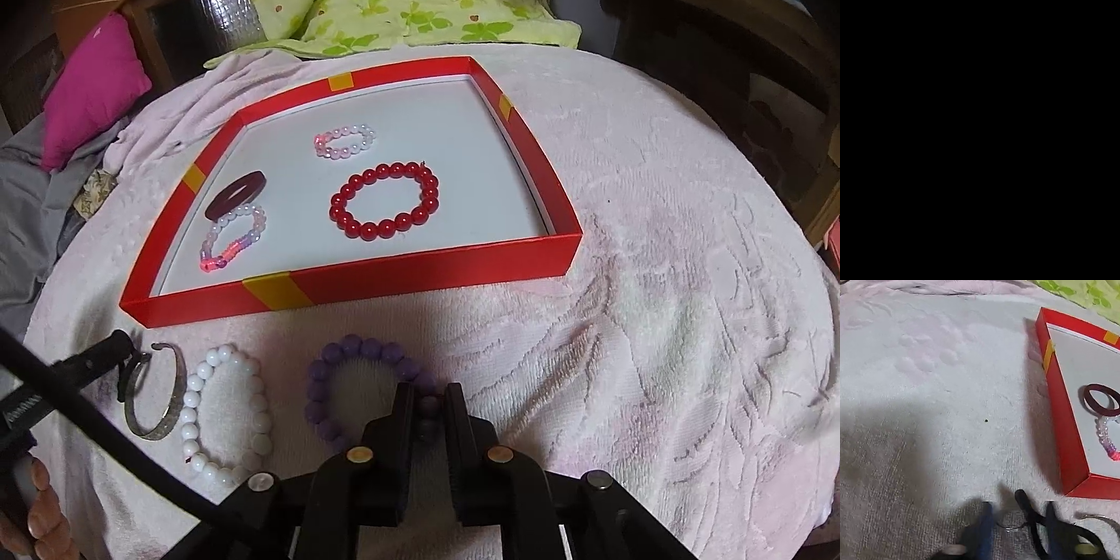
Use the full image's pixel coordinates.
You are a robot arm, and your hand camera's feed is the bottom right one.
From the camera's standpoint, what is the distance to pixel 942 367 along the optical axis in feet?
0.655

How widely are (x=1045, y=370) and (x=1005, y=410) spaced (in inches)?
2.85

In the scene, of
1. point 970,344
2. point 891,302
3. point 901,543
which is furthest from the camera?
point 891,302

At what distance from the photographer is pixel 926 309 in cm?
28.1

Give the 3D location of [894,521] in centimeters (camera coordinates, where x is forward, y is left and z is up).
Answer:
(10.8, 5.0, -5.4)

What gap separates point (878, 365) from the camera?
0.618ft

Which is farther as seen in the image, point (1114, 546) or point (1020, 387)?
point (1020, 387)

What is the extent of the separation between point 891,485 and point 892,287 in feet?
1.427

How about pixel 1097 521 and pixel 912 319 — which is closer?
pixel 1097 521

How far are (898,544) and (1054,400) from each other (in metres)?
0.156

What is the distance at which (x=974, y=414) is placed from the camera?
17.0 centimetres

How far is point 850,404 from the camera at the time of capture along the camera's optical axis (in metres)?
0.155

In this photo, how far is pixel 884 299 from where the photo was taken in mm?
314

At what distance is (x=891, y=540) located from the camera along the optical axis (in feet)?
0.333

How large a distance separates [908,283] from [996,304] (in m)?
0.197

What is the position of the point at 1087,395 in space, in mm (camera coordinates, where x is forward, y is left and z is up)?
(191, -100, 26)

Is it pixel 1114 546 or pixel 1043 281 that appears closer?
pixel 1114 546

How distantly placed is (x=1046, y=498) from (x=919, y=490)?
8.1cm

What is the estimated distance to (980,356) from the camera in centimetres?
22.3

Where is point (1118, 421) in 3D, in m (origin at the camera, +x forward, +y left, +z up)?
(0.184, -0.132, 0.003)

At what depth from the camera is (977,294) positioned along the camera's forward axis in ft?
1.323

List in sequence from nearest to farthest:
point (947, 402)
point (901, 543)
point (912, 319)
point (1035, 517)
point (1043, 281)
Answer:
point (901, 543)
point (1035, 517)
point (947, 402)
point (912, 319)
point (1043, 281)

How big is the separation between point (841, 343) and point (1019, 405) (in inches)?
8.33
